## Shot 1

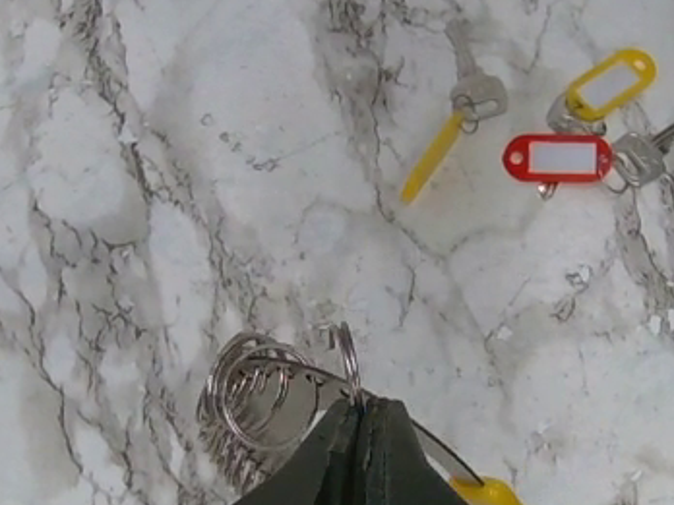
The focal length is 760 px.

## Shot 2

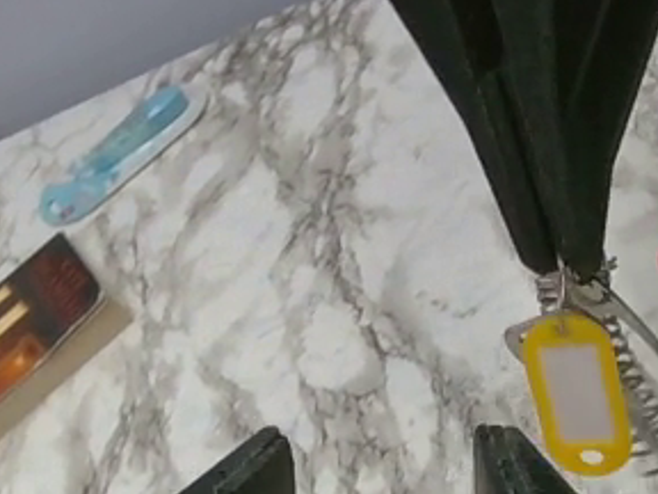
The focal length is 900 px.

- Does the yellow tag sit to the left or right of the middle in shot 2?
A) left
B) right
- B
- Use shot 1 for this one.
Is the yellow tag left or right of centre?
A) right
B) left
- A
